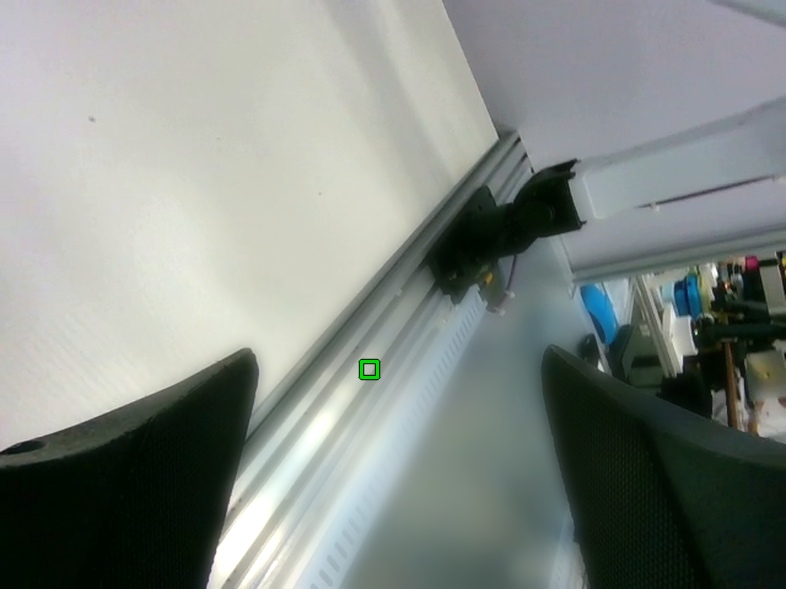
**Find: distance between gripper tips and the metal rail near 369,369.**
~11.5 inches

